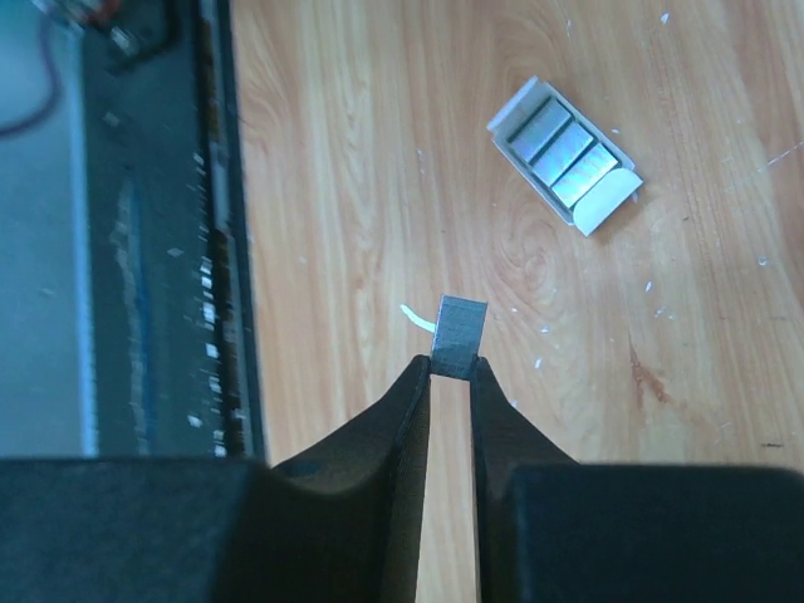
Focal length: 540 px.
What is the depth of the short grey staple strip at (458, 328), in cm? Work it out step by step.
Actual span ≈ 2.1 cm
Edge pixels: (449, 377), (464, 299)
Span in the image = √((464 - 449)² + (377 - 299)²) = 79 px
Distance from the camera = focal length · actual span / span in the image = 540 · 2.1 / 79 = 14.4 cm
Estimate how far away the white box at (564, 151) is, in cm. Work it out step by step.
Actual span ≈ 3.4 cm
Edge pixels: (531, 185), (592, 124)
Span in the image = √((592 - 531)² + (185 - 124)²) = 86 px
Distance from the camera = focal length · actual span / span in the image = 540 · 3.4 / 86 = 21.3 cm
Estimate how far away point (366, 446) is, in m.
0.084
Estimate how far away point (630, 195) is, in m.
0.203
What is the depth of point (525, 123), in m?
0.227
